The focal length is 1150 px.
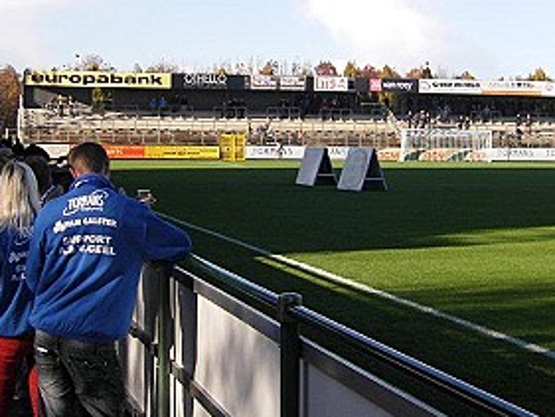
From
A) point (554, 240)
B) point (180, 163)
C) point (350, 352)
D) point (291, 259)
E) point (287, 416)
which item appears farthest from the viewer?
point (180, 163)

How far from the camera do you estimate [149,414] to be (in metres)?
6.55

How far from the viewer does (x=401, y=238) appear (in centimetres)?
1998

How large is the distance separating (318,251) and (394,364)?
14474 millimetres

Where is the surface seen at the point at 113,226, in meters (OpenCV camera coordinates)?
(-0.72, 0.08, 5.14)

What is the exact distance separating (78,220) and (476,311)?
730 cm

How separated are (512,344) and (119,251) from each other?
18.1 feet

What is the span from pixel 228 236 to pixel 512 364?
1144 centimetres

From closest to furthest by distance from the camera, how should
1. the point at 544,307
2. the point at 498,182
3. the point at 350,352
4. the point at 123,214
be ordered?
the point at 123,214, the point at 350,352, the point at 544,307, the point at 498,182

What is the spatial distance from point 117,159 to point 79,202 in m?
67.5

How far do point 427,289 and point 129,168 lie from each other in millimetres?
44355

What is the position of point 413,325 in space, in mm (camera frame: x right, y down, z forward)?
(1272, 1084, 10784)

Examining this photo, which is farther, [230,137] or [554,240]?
[230,137]

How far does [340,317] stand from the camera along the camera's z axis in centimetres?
1125

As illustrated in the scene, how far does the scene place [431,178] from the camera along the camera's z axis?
1759 inches

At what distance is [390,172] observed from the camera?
51441mm

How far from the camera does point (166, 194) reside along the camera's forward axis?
108ft

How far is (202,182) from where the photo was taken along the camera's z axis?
40.1m

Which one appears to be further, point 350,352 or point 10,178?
point 350,352

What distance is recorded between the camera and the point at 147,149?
74206 millimetres

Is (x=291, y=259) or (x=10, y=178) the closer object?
(x=10, y=178)

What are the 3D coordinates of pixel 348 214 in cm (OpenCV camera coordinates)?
(158, 13, 2561)

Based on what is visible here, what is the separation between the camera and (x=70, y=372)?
17.3ft
